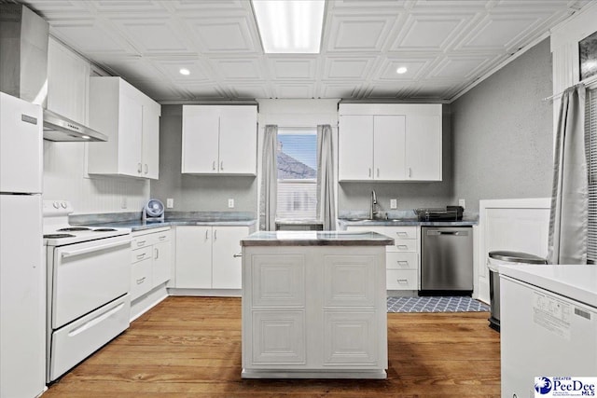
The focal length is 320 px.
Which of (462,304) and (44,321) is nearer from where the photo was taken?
(44,321)

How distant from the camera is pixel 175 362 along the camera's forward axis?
2.28 meters

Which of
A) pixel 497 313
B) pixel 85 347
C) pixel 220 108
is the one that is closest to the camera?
pixel 85 347

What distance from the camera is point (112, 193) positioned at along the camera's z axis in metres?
3.65

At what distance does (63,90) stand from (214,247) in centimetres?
220

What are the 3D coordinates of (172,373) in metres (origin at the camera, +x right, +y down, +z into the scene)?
(-0.85, 1.18, 2.14)

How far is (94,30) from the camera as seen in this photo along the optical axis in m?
2.72

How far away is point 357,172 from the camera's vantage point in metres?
4.28

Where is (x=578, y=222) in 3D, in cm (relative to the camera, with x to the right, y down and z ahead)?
(202, 17, 228)

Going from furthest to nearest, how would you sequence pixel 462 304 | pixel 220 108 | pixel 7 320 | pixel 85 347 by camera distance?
pixel 220 108
pixel 462 304
pixel 85 347
pixel 7 320

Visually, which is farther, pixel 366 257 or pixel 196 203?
pixel 196 203

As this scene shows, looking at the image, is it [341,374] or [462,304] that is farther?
[462,304]

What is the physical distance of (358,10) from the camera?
2463mm

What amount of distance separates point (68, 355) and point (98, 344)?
1.00 ft

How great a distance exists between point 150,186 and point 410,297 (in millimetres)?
3838

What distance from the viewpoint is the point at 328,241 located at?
6.54ft

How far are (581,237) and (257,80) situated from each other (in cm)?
344

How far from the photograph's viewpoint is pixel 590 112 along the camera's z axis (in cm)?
234

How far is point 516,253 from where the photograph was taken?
2.92 m

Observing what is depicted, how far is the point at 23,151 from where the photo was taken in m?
1.77

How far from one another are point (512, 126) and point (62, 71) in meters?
4.40

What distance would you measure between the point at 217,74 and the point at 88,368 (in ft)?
10.00

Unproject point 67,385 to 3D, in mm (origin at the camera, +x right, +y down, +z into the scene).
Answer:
(-1461, 1180, 2002)
